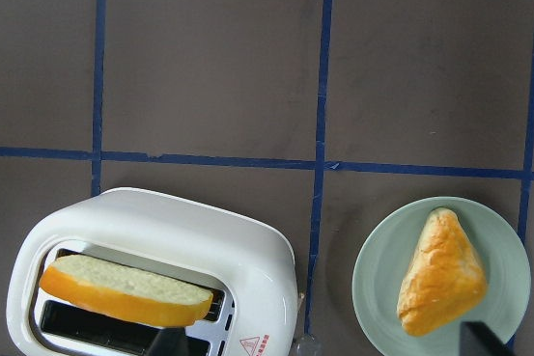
From fingertips to the plate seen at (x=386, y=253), what's the distance, in millimeters? Answer in a sentence. Answer: The distance separating the plate from the fingertips is 363 millimeters.
From fingertips to the toaster, what's the distance, in millimeters? Answer in a sentence. Answer: The distance separating the toaster from the fingertips is 205 millimeters.
